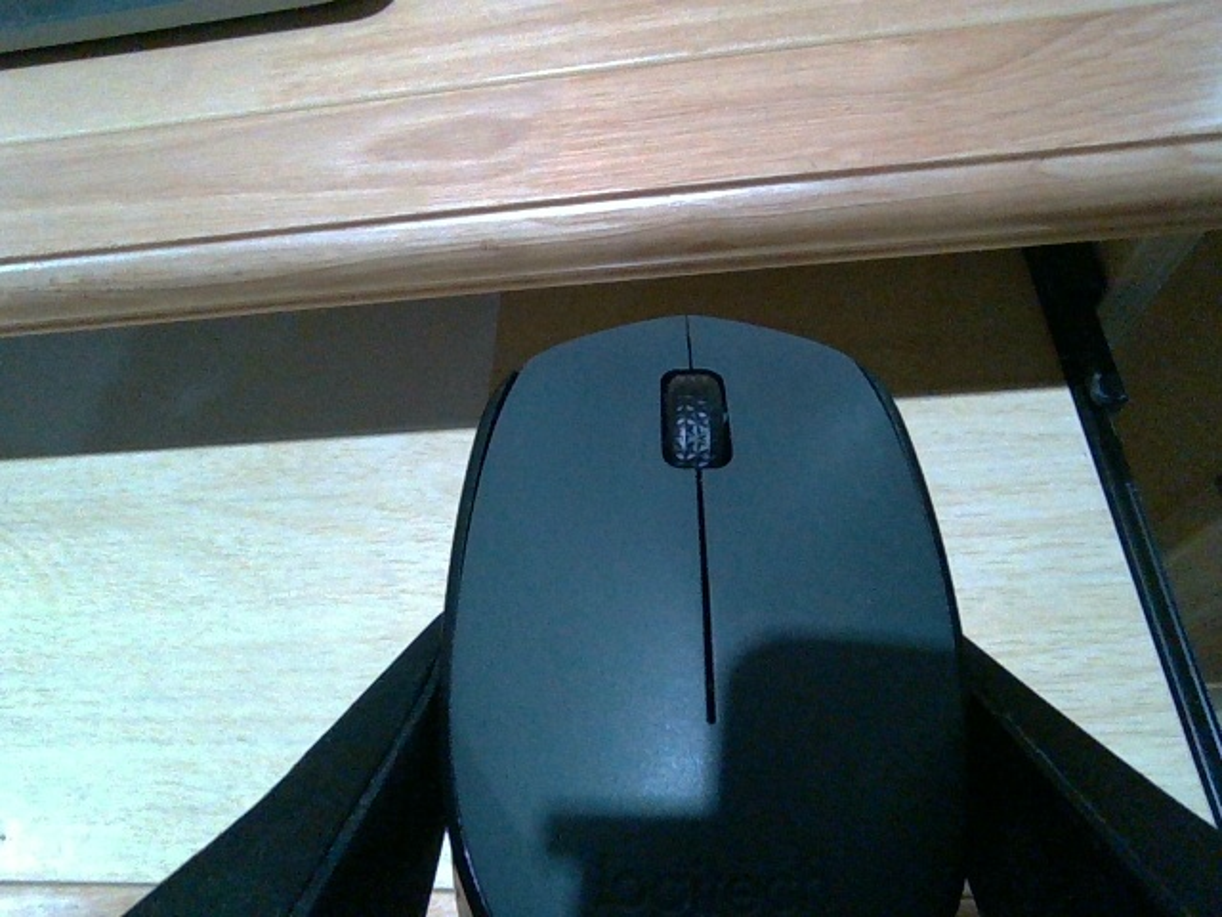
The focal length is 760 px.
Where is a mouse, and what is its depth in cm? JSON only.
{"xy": [701, 707], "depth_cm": 7.5}
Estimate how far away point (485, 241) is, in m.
0.16
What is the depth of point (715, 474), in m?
0.09
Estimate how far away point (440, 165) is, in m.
0.16
